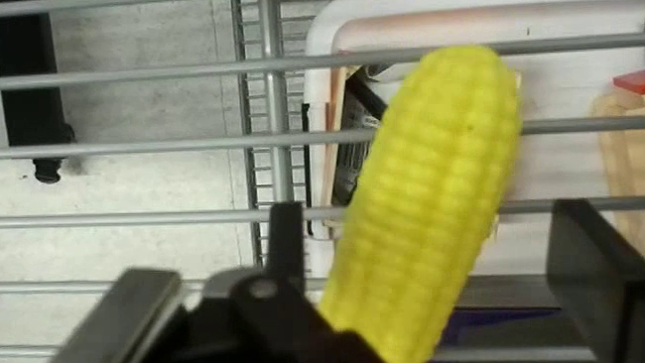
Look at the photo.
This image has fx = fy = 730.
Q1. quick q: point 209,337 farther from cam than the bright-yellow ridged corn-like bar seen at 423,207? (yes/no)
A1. No.

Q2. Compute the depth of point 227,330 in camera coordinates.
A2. 11.6 cm.

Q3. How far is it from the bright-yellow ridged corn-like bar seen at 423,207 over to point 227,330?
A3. 5.4 cm.

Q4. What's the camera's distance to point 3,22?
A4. 84.9 cm.

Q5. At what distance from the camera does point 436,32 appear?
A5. 57.4 cm.

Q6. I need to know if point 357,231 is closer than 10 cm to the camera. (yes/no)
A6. No.

